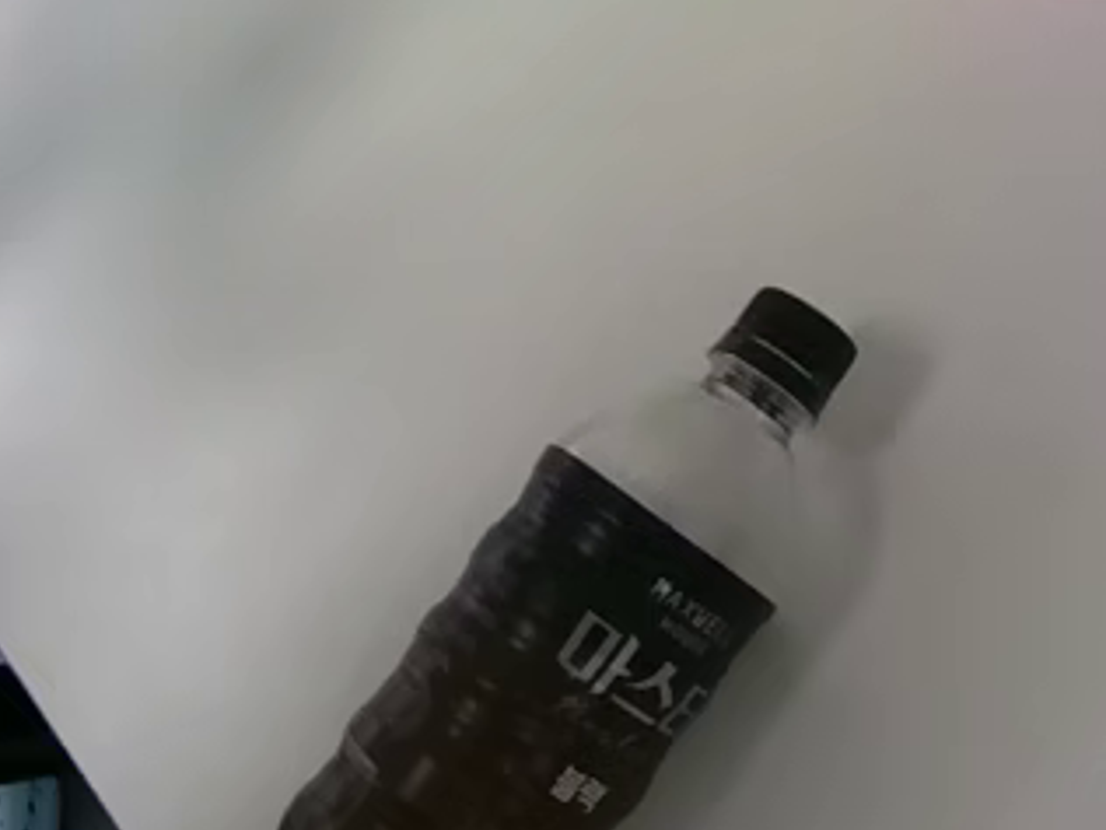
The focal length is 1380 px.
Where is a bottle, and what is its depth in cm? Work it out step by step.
Pixel: (624, 579)
Edge pixels: (477, 554), (699, 712)
Apparent size = sqrt((699 - 477)**2 + (712 - 554)**2) = 272 px
Actual size ~ 6.4 cm
Depth = focal length * actual size / apparent size = 1380 * 6.4 / 272 = 32.5 cm
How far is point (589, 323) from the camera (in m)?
0.42
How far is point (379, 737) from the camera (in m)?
0.32
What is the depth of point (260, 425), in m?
0.48
